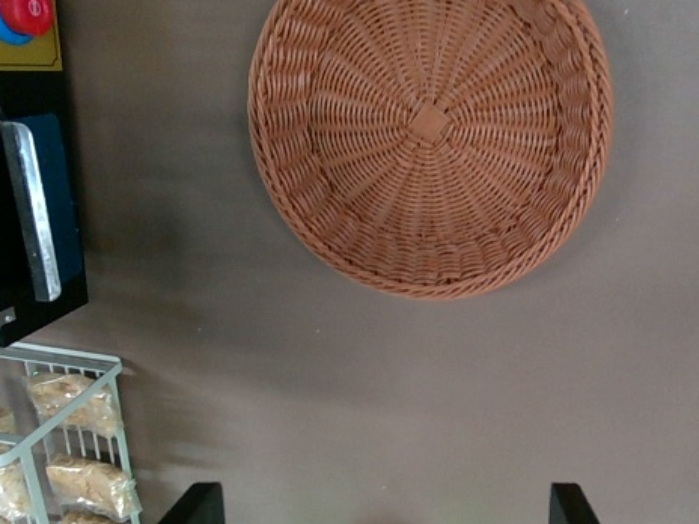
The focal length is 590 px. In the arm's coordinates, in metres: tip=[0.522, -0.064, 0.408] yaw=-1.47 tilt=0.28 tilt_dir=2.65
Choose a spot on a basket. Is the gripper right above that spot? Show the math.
Basket: pixel (427, 112)
Where the gripper would land: (486, 198)
Offset right in the image ≈ -0.052 m
Offset up in the image ≈ 0.075 m
Image right, in the arm's axes = (cos(yaw), sin(yaw)) = (cos(-1.47), sin(-1.47)) = (0.101, -0.995)
Image up, in the arm's axes = (-sin(yaw), cos(yaw)) = (0.995, 0.101)
Move = offset right · image right + offset up · image up = -0.052 · (0.101, -0.995) + 0.075 · (0.995, 0.101) = (0.069, 0.059) m
Goal = tip + move = (0.522, -0.064) + (0.069, 0.059) = (0.591, -0.005) m
Distance to move = √(0.069² + 0.059²) = 0.091 m
Lined up (within 0.02 m)? 0.091 ≥ 0.02, so no
